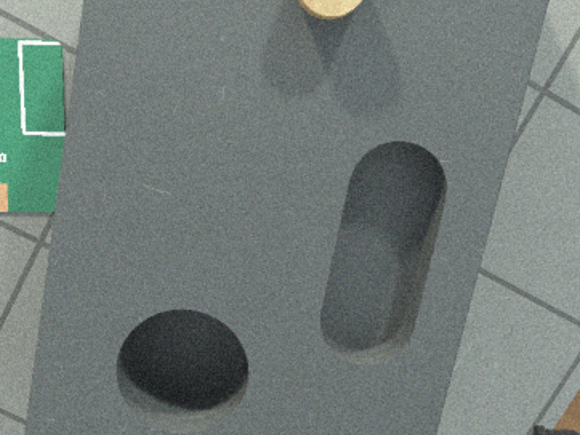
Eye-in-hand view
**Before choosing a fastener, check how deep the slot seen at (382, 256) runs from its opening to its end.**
Approximately 1.1 centimetres.

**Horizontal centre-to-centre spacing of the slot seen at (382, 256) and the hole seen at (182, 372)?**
Approximately 5.7 centimetres.

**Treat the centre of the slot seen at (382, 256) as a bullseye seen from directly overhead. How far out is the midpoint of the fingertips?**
Approximately 4.0 centimetres.

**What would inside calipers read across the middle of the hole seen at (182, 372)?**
Approximately 3.3 centimetres.

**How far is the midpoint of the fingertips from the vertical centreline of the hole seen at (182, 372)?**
Approximately 1.7 centimetres.

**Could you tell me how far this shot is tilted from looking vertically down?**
Approximately 11 degrees.

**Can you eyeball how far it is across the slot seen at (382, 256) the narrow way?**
Approximately 2.4 centimetres.

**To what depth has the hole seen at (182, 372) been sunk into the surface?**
Approximately 2.4 centimetres.

